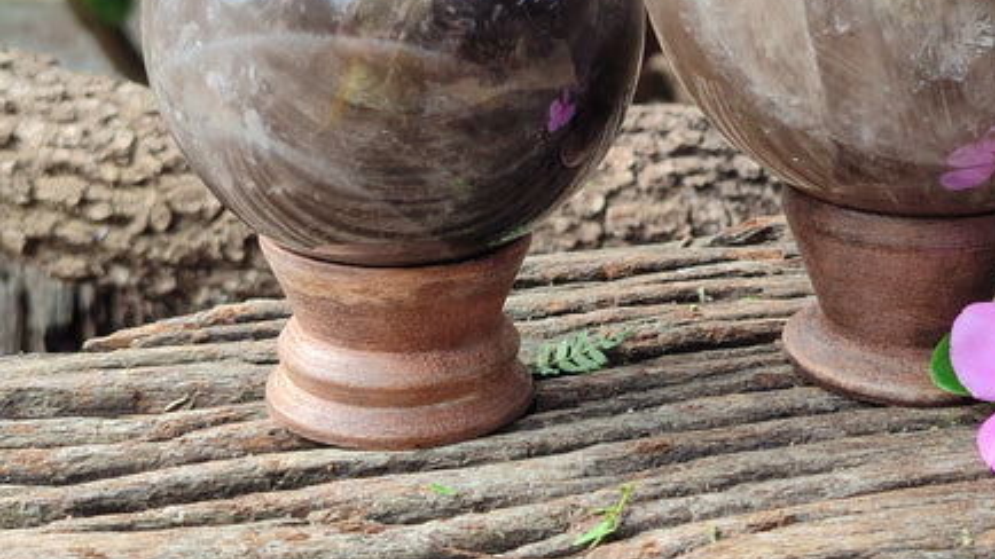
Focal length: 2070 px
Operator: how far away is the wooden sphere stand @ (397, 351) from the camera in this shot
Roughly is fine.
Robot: 15 inches
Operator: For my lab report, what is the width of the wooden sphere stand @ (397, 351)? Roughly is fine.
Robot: 2 inches
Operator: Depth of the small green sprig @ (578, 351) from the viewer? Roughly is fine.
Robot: 16 inches
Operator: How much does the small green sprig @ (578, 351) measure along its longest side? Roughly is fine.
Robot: 1 inch
